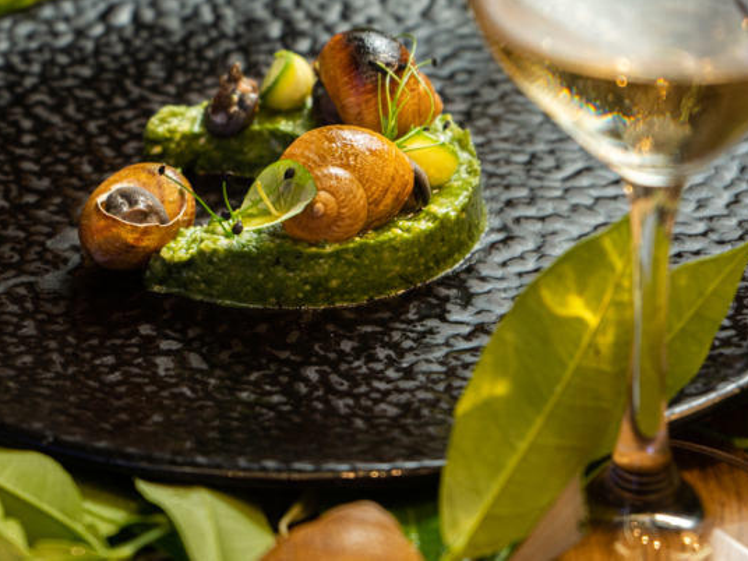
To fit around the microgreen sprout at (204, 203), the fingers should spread 1 cm.
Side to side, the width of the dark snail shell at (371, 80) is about 3 cm.
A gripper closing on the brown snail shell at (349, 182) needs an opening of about 3 cm.
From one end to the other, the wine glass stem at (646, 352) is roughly 7 cm.
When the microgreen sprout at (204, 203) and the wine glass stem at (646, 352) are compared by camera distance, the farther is the microgreen sprout.
